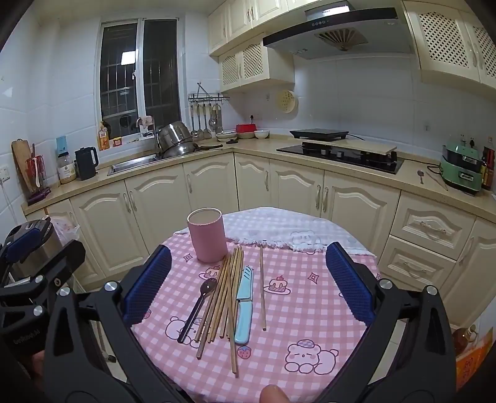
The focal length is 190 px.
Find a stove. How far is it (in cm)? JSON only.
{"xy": [388, 162], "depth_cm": 84.3}
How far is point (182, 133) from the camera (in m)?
1.448
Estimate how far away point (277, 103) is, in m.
1.678
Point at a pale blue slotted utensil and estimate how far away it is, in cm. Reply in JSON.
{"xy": [245, 293], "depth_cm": 33.2}
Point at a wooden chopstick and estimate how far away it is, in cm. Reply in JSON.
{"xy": [262, 293], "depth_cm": 33.2}
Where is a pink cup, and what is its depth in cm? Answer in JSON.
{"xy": [209, 234], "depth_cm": 40.0}
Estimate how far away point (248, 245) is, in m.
0.483
